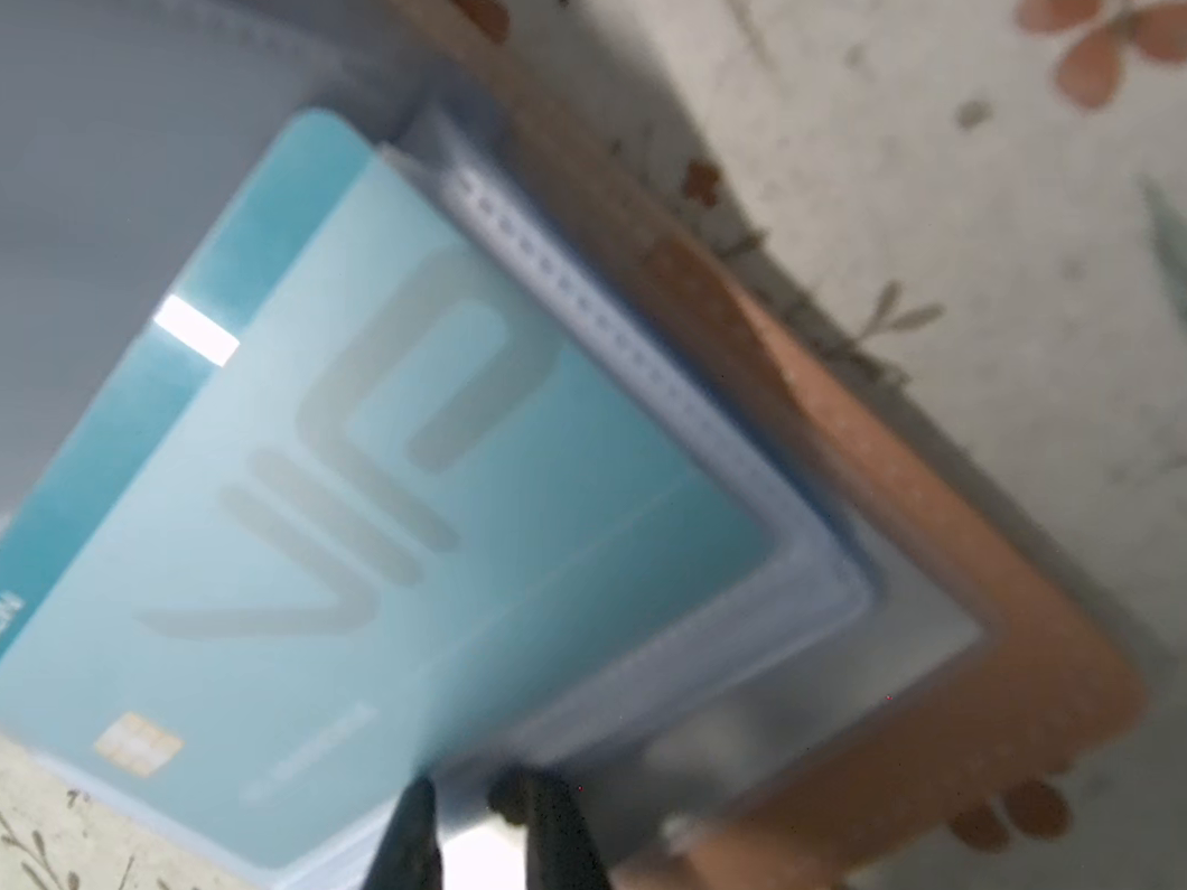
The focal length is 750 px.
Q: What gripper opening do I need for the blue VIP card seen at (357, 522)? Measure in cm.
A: About 5 cm, judging by the image.
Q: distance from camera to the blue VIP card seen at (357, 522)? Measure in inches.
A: I'd say 3 in.
